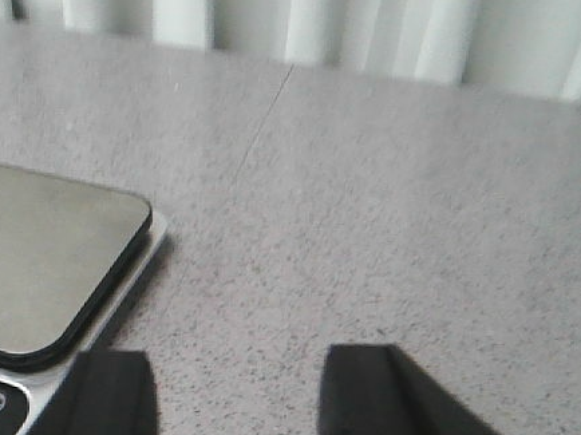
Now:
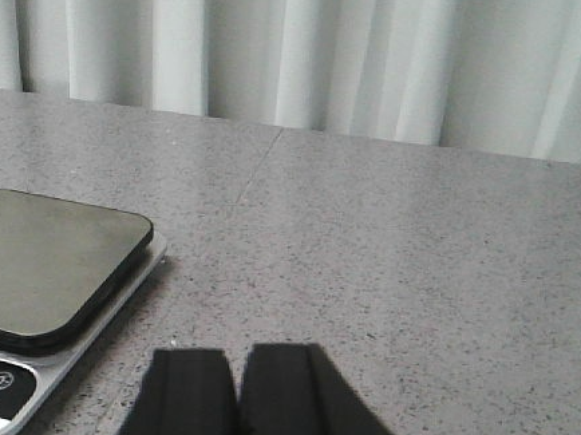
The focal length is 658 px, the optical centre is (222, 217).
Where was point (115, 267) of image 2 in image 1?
[110, 264]
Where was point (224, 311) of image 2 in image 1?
[227, 302]
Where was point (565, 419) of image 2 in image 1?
[580, 434]
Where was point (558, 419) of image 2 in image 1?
[573, 432]
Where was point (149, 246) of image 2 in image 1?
[148, 232]
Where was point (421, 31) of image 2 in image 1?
out of view
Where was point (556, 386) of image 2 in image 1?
[573, 392]
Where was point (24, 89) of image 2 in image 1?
[15, 15]
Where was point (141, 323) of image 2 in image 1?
[140, 318]
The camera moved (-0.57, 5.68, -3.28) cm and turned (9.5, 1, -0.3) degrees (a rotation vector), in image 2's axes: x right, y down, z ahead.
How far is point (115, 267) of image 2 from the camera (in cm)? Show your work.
In image 1: (110, 264)
Lens distortion: small
With the camera's turn undone = (110, 264) rotated by (-9.5, -1, 0.3) degrees = (94, 376)
Shift in y = 376 - 267 = 109 px
Pixels from centre = 376 - 217 = 159 px
Depth = (focal length · move down - pixels from centre · move ahead) / shift = (658 · 5.68 - 159 · (-3.28)) / 109 = (3737.44 - (-521.52)) / 109 = 4258.96 / 109 = 39.1 cm
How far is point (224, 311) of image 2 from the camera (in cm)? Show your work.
In image 1: (227, 302)
Lens distortion: small
With the camera's turn undone = (227, 302) rotated by (-9.5, -1, 0.3) degrees = (215, 416)
Shift in y = 416 - 311 = 105 px
Pixels from centre = 416 - 217 = 199 px
Depth = (focal length · move down - pixels from centre · move ahead) / shift = (658 · 5.68 - 199 · (-3.28)) / 105 = (3737.44 - (-652.72)) / 105 = 4390.16 / 105 = 41.8 cm
